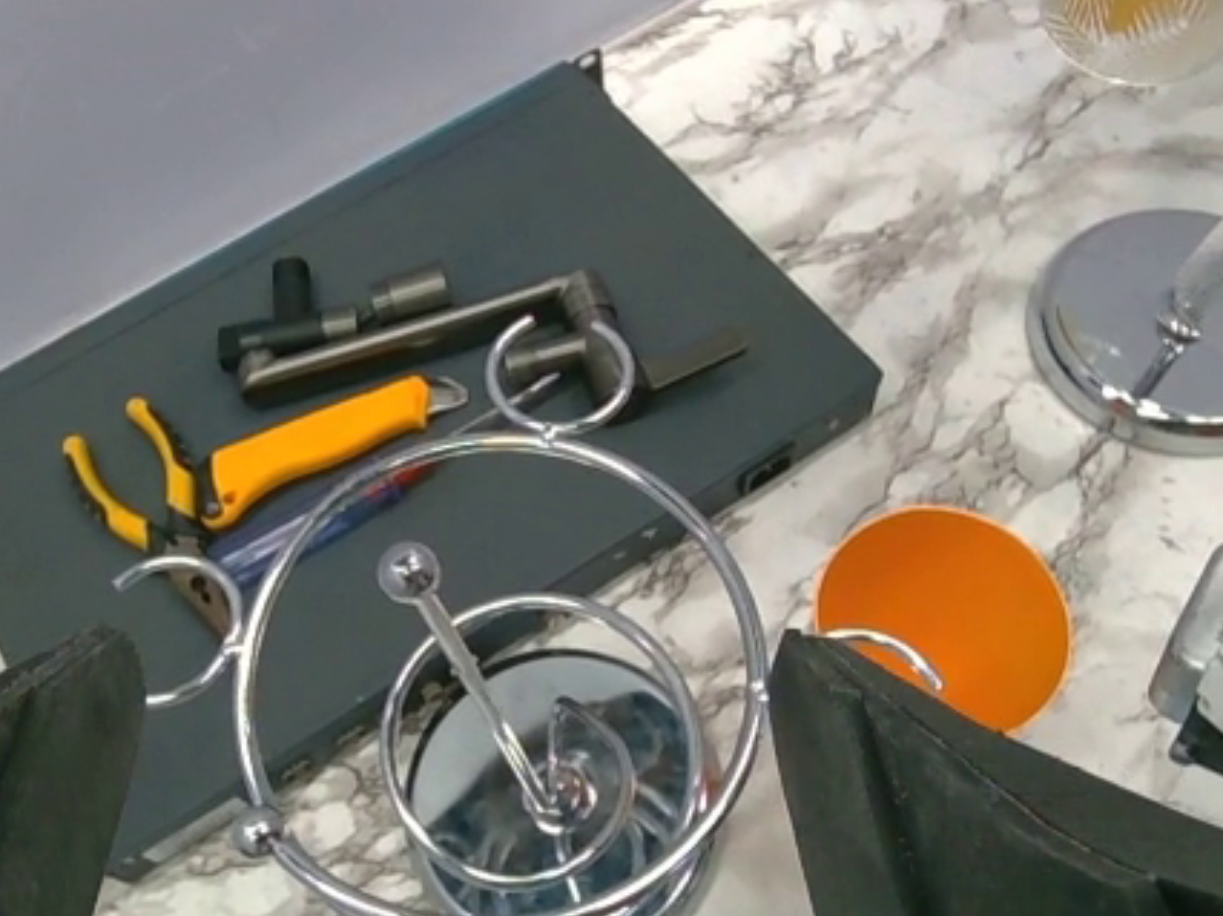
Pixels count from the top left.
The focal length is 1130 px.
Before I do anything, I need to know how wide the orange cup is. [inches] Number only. 3.2
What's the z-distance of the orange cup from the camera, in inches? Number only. 16.4
